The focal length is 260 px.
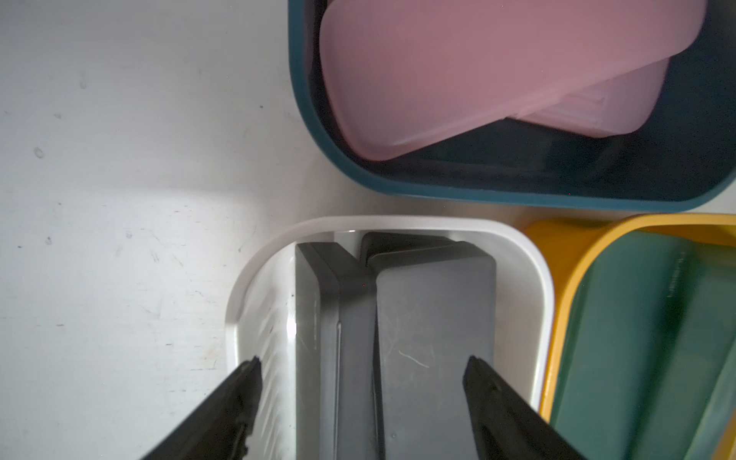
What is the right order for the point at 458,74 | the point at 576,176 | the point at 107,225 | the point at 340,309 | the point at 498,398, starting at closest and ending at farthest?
the point at 498,398, the point at 340,309, the point at 458,74, the point at 107,225, the point at 576,176

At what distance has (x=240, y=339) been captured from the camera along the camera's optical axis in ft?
0.38

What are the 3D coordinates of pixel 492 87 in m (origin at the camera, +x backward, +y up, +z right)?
(-0.138, 0.069, 0.069)

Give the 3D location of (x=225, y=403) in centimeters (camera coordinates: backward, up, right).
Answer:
(-7.1, -4.6, -3.8)

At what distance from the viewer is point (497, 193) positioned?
118 mm

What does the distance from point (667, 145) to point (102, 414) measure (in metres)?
0.41

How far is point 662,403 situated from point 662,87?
0.615 ft

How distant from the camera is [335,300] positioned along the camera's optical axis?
0.371 ft

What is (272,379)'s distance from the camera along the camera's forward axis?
0.599 ft

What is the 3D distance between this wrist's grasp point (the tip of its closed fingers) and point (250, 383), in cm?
3.9

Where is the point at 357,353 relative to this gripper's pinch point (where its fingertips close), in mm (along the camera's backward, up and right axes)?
(-27, -7, -3)

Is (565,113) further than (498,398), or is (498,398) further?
(565,113)

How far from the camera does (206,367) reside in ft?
0.60

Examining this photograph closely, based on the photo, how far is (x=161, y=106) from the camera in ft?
0.50

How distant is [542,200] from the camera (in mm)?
123

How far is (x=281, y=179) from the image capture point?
169mm

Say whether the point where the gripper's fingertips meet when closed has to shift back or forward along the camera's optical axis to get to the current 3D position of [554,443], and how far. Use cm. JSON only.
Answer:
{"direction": "back", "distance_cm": 3.5}

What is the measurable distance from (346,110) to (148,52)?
0.12 meters

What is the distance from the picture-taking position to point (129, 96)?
0.487ft

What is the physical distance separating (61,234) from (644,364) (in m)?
0.37

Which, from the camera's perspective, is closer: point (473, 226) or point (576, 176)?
point (473, 226)

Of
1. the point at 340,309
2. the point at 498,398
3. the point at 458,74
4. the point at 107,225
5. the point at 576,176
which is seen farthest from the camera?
the point at 576,176

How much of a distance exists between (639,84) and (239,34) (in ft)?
0.82

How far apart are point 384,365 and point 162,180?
16.7 centimetres

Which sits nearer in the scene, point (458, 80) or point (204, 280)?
point (458, 80)

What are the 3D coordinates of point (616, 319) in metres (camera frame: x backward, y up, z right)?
(-0.155, -0.053, 0.152)

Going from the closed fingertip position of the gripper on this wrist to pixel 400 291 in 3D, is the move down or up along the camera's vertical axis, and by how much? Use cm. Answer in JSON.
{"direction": "up", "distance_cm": 1.9}
